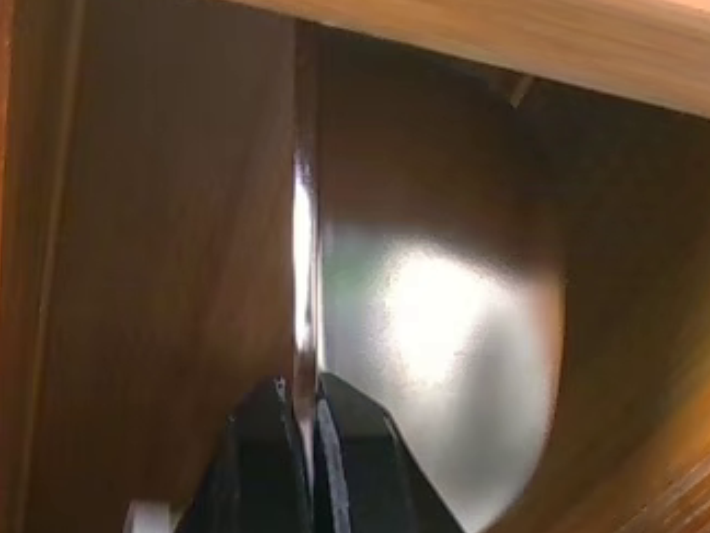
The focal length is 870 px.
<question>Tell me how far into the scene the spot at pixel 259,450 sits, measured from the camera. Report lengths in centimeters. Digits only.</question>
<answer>8.8</answer>
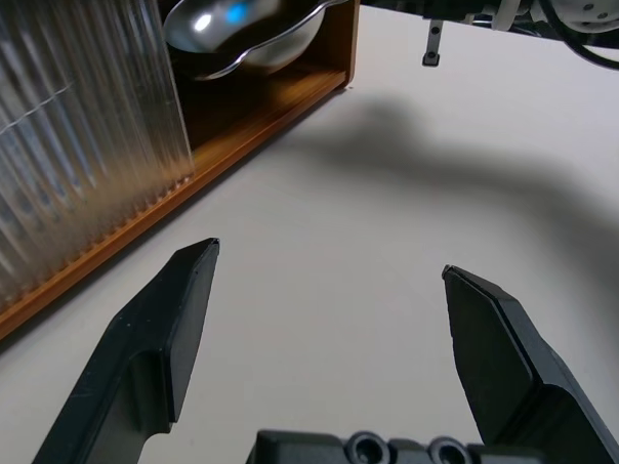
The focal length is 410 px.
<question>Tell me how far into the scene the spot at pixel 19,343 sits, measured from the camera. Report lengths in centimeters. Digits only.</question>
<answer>21.8</answer>
